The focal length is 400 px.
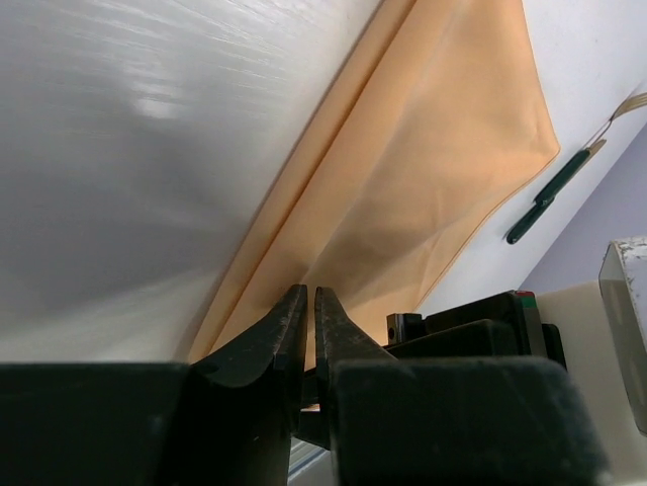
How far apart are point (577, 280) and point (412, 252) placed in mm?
652

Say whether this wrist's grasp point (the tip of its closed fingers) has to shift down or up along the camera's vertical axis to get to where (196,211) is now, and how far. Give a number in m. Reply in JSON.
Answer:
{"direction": "up", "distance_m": 0.028}

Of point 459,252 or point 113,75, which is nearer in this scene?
point 113,75

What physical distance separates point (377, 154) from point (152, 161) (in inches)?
3.52

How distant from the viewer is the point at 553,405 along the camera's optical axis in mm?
32

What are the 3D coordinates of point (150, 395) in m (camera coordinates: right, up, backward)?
(-0.015, -0.012, -0.032)

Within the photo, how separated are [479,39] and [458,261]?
228 mm

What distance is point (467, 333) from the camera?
0.416 feet

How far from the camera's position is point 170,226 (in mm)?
121

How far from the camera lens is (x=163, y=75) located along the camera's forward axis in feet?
0.306

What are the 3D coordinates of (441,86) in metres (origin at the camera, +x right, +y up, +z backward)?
(0.051, 0.071, -0.173)

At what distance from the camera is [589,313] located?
0.119 metres

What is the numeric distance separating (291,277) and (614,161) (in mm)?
704

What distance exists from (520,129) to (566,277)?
0.637 meters

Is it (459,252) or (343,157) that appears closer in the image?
(343,157)

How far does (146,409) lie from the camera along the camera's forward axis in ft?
0.104

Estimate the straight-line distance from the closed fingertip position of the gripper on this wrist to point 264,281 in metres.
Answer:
0.024

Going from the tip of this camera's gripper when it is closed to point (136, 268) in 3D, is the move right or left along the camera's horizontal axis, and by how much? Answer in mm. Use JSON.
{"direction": "left", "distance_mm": 53}

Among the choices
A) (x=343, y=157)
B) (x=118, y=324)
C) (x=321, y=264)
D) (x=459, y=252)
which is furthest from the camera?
(x=459, y=252)

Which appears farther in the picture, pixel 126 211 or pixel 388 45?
pixel 388 45

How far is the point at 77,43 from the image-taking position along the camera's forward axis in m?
0.079

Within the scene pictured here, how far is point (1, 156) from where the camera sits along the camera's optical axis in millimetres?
81

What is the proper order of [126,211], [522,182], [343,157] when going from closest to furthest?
[126,211] → [343,157] → [522,182]

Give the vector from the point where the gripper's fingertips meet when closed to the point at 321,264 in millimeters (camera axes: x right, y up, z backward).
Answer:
(4, 8, -42)

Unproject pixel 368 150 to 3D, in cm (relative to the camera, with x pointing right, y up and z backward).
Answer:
(1.6, 3.8, -15.5)

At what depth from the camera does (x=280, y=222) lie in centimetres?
15.5

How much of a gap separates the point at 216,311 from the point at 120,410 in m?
0.132
